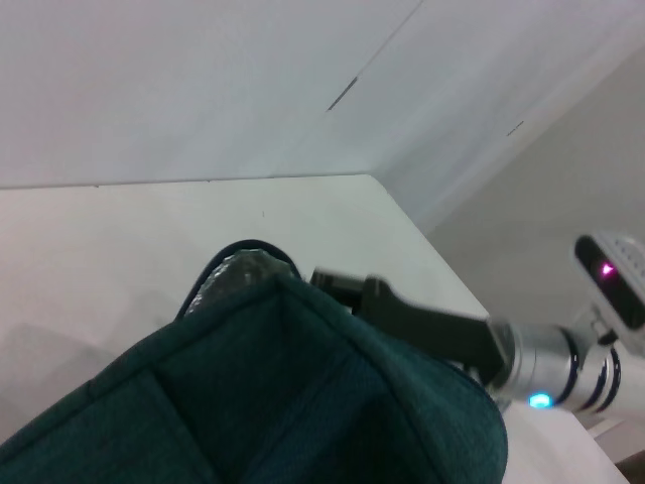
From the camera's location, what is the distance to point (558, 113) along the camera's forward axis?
1370mm

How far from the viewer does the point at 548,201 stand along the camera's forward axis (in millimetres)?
1470

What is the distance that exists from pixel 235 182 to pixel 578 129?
1.070 m

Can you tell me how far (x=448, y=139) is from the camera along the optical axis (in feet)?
3.219

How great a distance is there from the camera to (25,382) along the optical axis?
13.26 inches

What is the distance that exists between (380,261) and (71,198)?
1.236 ft

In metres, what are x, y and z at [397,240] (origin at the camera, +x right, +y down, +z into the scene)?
(0.105, -0.006, 0.793)

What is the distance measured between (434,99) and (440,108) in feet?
0.168

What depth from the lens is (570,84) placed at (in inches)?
46.79

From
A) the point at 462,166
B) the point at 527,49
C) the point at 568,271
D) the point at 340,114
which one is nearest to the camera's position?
the point at 340,114

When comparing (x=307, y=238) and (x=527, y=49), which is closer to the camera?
(x=307, y=238)

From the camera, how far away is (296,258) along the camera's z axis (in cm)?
60.4

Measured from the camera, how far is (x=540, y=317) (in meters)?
1.524

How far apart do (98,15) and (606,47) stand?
1026mm

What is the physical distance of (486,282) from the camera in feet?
5.137

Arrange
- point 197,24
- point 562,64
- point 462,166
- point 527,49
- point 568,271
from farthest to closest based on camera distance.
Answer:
point 568,271, point 462,166, point 562,64, point 527,49, point 197,24

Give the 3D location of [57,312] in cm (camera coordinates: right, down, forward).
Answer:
(-15.8, 4.1, 38.0)

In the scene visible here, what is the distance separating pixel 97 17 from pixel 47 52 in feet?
0.108

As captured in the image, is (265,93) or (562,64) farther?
(562,64)

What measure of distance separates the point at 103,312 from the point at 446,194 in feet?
3.389

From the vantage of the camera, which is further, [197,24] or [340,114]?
[340,114]

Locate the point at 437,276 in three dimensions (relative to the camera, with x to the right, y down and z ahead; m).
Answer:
(0.159, 0.042, 0.804)

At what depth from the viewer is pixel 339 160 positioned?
0.754 m
